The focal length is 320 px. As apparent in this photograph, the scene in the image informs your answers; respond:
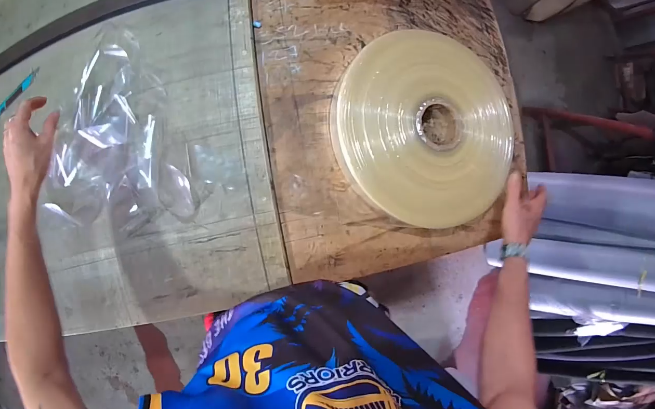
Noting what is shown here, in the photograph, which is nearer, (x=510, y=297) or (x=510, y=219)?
(x=510, y=297)

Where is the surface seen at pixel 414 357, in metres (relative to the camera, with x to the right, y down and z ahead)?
(0.094, 0.166, 0.311)

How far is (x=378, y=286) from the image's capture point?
4.680 feet

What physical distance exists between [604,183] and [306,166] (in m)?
1.048

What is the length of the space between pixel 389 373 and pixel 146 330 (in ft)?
4.227

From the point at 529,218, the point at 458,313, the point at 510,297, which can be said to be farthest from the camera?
the point at 458,313

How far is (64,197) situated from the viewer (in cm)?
40.6

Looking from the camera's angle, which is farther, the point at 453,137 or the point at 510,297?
the point at 453,137

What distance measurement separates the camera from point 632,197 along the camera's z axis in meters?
0.705

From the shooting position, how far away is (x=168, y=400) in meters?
0.210

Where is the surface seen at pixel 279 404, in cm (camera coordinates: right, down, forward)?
(-4.0, 15.5, 21.3)

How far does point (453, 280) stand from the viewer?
5.134 ft

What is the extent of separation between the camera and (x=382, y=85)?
0.494 m

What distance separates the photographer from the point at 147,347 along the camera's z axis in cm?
118.3

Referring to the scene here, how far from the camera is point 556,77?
1418 millimetres

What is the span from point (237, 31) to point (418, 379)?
0.563m

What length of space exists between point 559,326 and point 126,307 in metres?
1.820

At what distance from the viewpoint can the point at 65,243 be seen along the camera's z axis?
0.415 metres

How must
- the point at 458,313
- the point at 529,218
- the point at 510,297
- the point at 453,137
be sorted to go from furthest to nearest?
the point at 458,313 > the point at 453,137 > the point at 529,218 > the point at 510,297

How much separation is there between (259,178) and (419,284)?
1.229 meters

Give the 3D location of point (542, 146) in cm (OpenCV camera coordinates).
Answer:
(120.2, -35.8, 148.9)

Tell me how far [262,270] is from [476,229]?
0.437 metres
